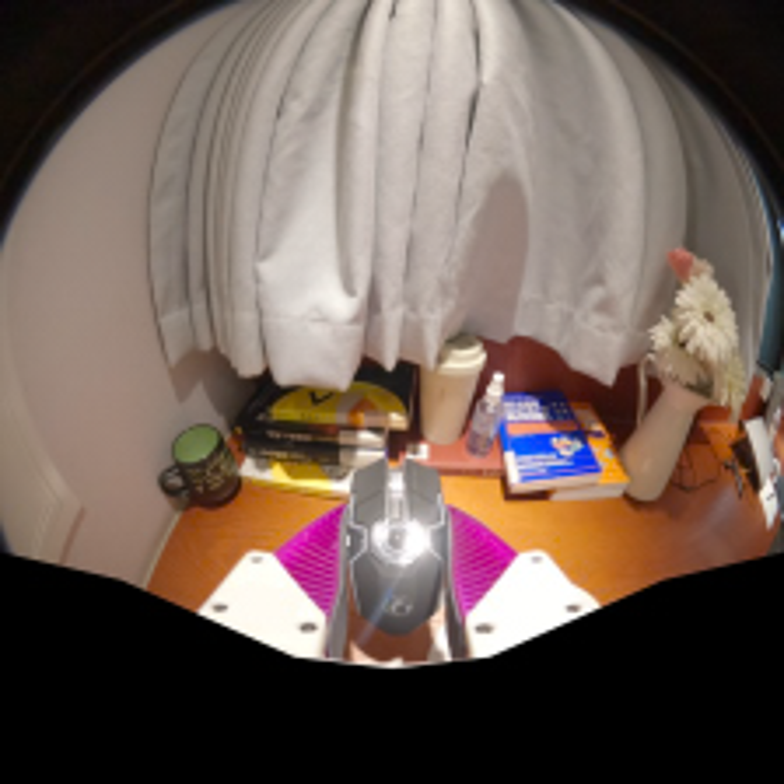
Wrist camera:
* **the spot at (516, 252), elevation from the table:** 0.319 metres
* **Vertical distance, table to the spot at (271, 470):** 0.022 metres
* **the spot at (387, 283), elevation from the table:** 0.288 metres
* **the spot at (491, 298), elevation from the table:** 0.250 metres
